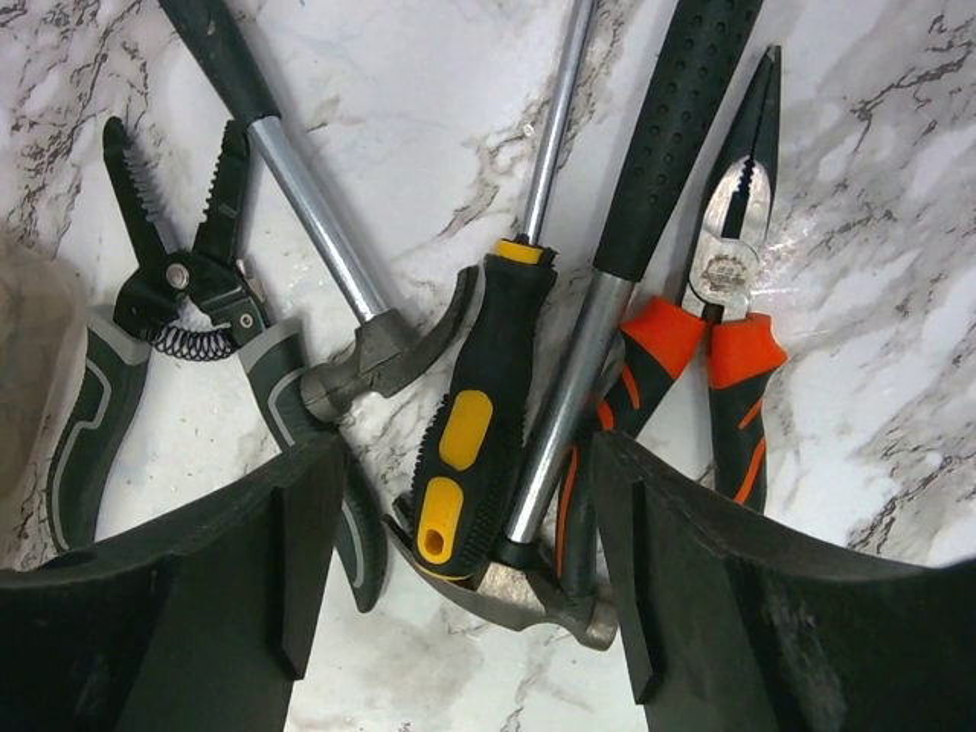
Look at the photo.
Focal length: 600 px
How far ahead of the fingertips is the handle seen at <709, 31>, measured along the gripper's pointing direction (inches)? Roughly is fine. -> 3 in.
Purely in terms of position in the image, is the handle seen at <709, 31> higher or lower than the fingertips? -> Higher.
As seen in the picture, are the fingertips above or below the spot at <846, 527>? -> Above.
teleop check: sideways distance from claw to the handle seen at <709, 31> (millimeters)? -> Right by 59 mm.
